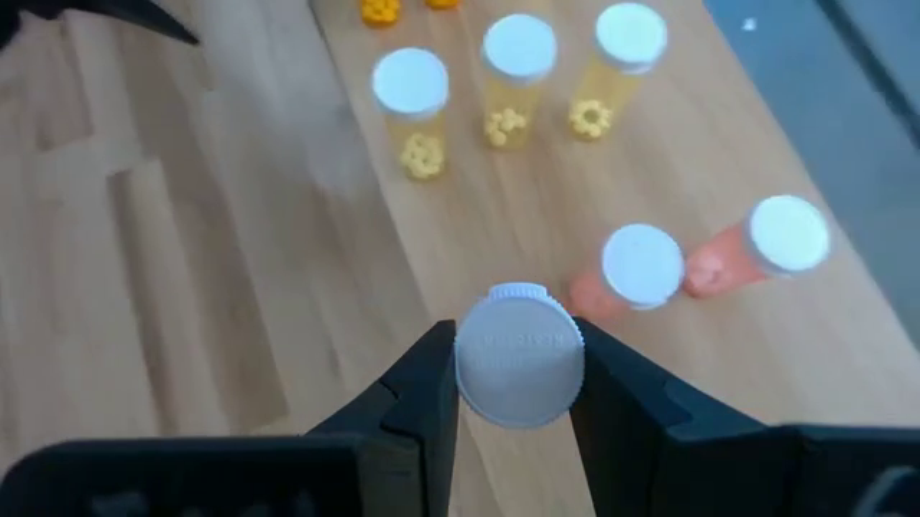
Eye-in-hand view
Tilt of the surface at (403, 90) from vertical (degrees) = 85
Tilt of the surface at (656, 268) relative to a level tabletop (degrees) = 2
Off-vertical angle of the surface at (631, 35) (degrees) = 85
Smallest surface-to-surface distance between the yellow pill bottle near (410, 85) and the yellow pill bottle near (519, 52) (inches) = 0.5
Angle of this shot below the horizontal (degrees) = 76
